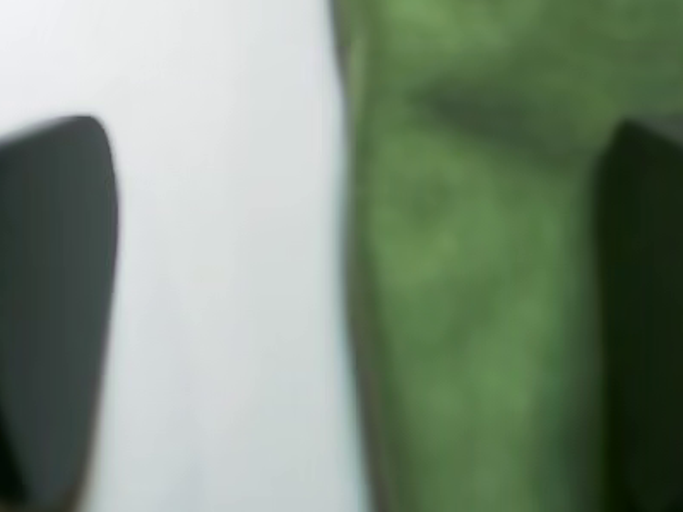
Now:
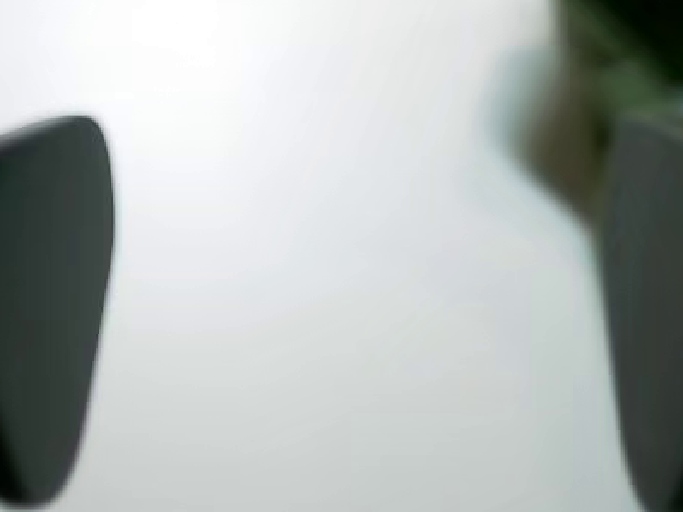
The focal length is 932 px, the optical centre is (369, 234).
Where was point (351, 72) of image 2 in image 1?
out of view
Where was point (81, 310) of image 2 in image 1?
on the gripper
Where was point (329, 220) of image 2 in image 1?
out of view
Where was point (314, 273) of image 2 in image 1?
out of view
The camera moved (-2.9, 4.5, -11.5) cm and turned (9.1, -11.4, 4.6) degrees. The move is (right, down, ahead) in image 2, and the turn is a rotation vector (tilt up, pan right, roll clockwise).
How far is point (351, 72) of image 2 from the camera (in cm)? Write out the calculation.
In image 1: out of view, so can't triangulate
Depth by eye ≈ 23.6 cm
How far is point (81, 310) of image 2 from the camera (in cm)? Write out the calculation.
In image 1: it moves with the camera, so can't triangulate
Depth by eye ≈ 10.0 cm
